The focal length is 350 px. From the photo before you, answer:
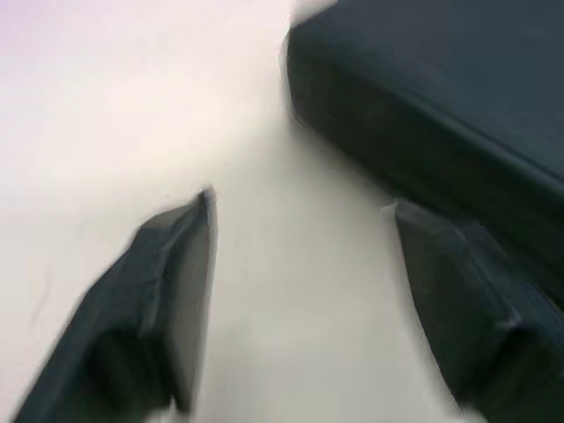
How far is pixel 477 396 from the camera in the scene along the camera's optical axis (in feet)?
0.208

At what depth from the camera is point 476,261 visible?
0.063m

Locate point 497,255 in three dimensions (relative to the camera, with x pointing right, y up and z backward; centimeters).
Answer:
(4.1, -0.9, -6.5)

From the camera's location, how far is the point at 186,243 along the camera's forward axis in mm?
71

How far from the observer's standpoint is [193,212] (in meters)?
0.080

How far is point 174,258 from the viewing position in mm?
65

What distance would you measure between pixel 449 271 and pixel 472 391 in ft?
0.073

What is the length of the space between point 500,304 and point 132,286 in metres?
0.062

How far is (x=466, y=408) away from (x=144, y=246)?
6.9cm

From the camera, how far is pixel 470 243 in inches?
2.64

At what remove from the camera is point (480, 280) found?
2.39 inches

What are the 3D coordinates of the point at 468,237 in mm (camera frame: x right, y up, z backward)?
(37, -6, -69)

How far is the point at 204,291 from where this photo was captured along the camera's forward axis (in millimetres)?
82

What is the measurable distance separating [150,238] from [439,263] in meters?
0.058

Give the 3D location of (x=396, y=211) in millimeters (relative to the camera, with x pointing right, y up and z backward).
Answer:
(31, 0, -93)

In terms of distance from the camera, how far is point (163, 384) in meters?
0.062
